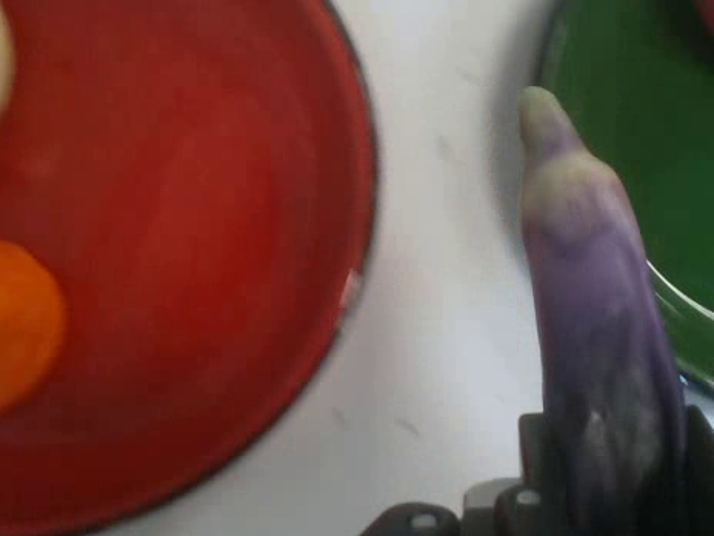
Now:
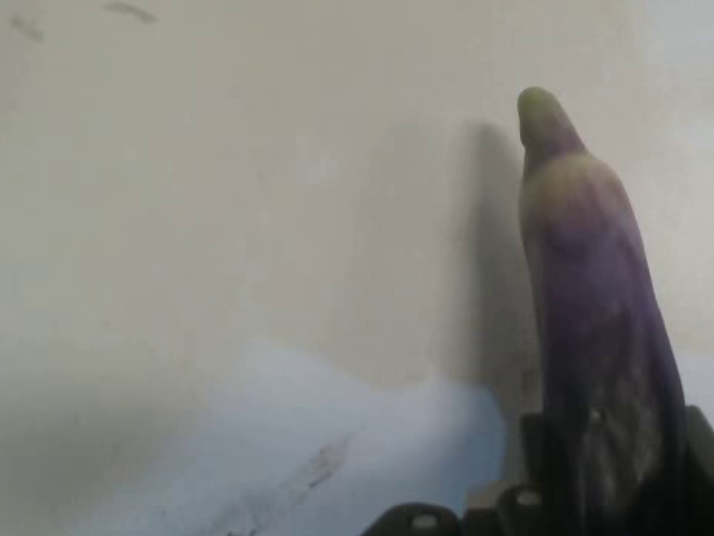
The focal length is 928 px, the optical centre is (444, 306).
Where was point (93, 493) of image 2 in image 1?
out of view
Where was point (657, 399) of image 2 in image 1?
moved
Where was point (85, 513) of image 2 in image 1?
out of view
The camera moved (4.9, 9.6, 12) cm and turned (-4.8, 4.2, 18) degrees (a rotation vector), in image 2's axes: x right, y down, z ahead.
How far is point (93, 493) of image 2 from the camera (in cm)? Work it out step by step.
Match in image 1: out of view, so can't triangulate
Depth by eye ~ 22.4 cm
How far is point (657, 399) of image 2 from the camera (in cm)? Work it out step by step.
Match in image 1: it moved, so can't triangulate
Depth by eye ~ 15.9 cm
